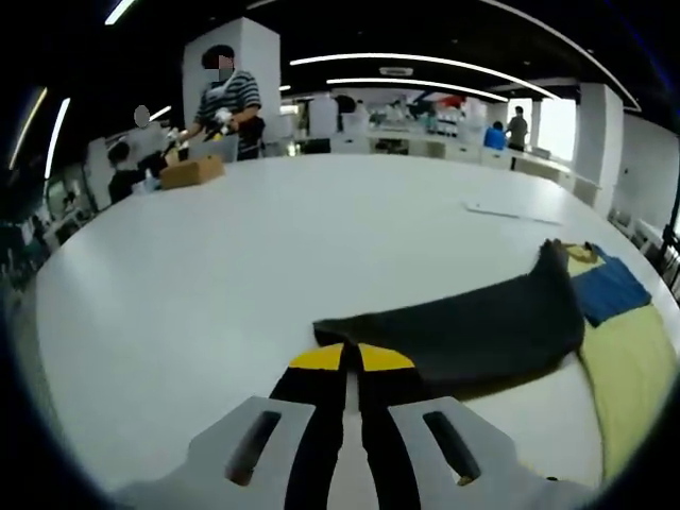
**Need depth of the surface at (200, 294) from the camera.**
It's roughly 9.1 inches from the lens.

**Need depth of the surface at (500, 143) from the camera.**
It's roughly 73.2 inches from the lens.

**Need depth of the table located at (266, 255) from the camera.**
It's roughly 11.7 inches from the lens.

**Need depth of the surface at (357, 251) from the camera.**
It's roughly 11.7 inches from the lens.

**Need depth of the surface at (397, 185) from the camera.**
It's roughly 21.2 inches from the lens.

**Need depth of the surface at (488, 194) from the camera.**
It's roughly 19.1 inches from the lens.

